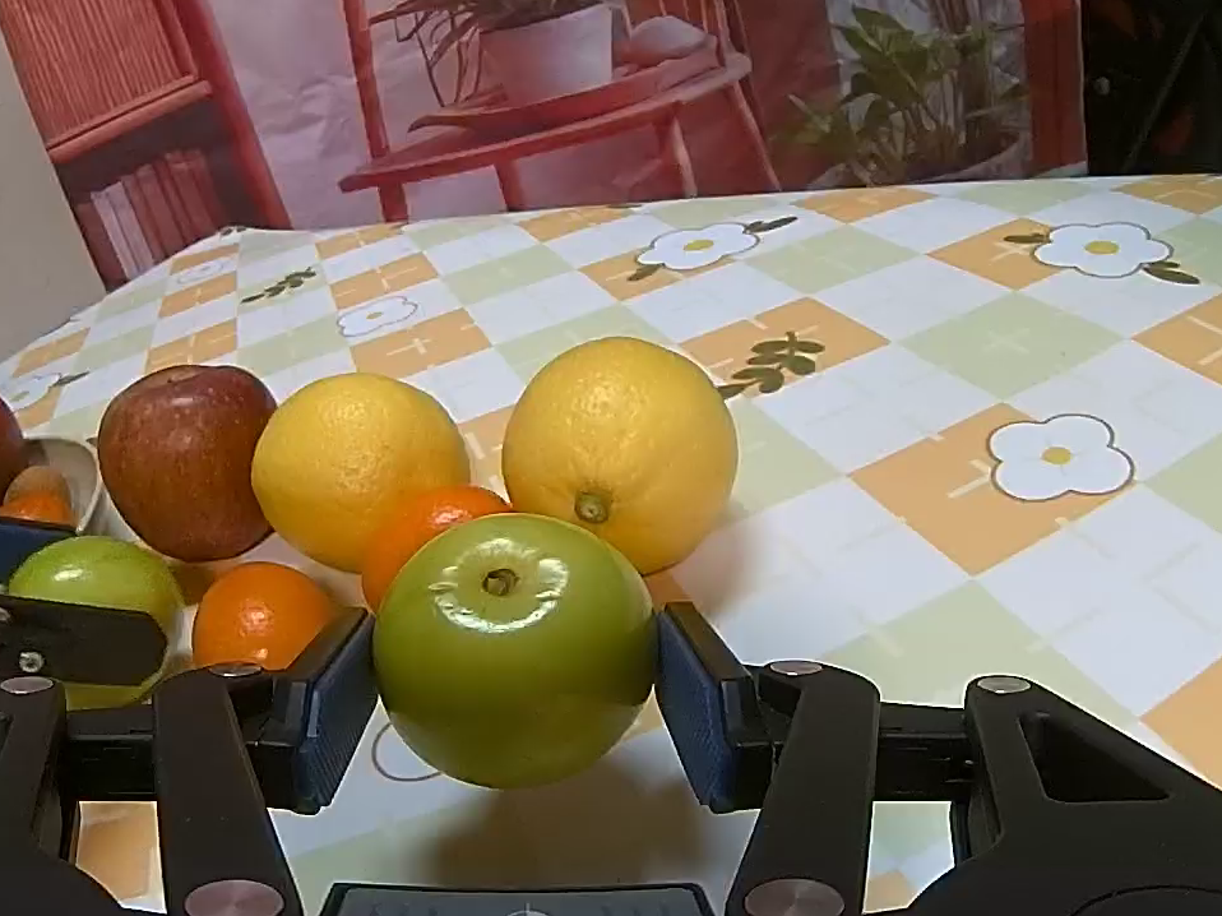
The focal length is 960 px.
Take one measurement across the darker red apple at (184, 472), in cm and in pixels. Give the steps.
True span ≈ 6.1 cm
Edges: (181, 558), (188, 365)
Span in pixels = √((188 - 181)² + (558 - 365)²) = 193 px
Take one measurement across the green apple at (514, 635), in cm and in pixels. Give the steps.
True span ≈ 4.0 cm
Edges: (514, 514), (514, 786)
Span in pixels = 786 - 514 = 272 px
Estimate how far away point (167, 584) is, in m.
0.236
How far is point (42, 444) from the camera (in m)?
0.356
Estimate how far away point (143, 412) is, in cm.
27.8
